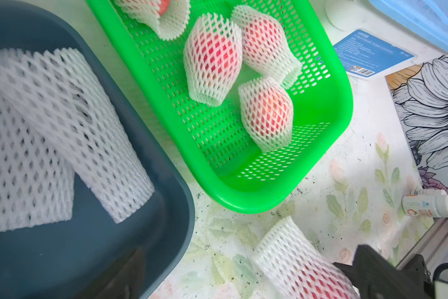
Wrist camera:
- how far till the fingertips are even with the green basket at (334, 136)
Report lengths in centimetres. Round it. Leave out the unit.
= 19
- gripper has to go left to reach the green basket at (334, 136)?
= no
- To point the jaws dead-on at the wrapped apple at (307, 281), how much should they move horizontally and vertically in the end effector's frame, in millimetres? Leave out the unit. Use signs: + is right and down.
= 55, 127
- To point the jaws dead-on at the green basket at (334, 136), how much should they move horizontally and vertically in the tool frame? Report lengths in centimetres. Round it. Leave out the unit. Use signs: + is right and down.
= 11, 4
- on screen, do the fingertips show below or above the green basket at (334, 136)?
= below
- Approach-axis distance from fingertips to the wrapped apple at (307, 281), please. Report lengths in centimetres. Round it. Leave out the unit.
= 7
